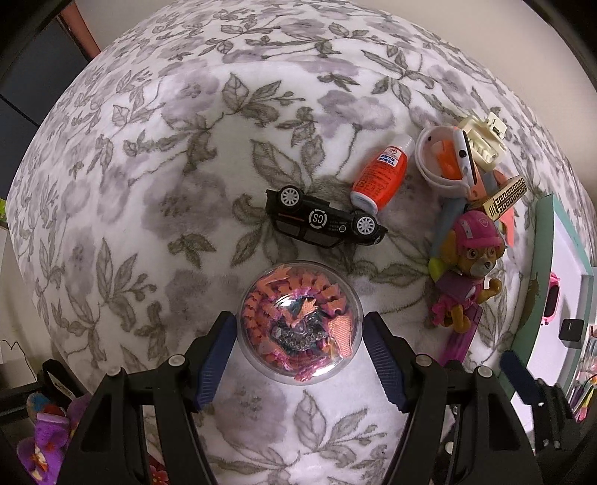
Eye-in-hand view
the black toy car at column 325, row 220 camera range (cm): 11.5
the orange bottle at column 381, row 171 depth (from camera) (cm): 12.9
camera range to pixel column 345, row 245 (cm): 13.6
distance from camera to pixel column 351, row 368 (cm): 12.5
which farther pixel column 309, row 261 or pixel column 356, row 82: pixel column 356, row 82
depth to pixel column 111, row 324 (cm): 12.5
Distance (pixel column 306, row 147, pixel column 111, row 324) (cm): 19.4
